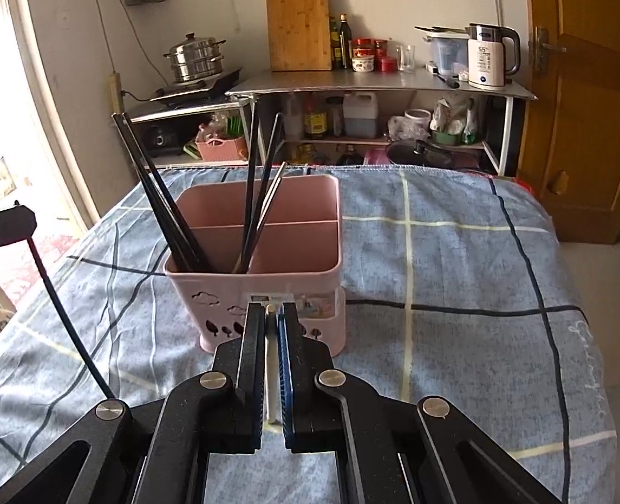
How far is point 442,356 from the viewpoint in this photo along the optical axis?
28.9cm

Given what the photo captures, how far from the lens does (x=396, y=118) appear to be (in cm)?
143.3

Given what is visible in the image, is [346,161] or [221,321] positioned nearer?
[221,321]

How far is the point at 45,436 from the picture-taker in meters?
0.224

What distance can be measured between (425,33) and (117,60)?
1.441 meters

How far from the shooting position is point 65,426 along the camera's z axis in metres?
0.238

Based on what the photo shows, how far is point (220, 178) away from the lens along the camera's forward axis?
0.612 m

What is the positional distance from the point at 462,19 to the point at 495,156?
2.142 feet

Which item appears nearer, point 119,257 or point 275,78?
point 119,257

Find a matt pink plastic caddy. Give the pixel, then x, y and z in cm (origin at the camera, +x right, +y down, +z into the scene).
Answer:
(270, 246), at (-3.4, -0.5, 28.3)

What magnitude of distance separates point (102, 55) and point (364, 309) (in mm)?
1622

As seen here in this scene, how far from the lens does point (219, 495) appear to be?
20.7 cm

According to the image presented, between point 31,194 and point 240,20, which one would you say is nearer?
point 240,20

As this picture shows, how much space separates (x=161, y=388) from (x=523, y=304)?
0.393m

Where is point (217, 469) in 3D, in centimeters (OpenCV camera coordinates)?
(-6.9, 18.1, 22.5)

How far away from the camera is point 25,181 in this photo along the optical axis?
2.653 meters

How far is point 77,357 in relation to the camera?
31.0 cm

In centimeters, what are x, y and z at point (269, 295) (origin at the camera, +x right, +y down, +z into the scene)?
(-3.2, 3.4, 26.2)
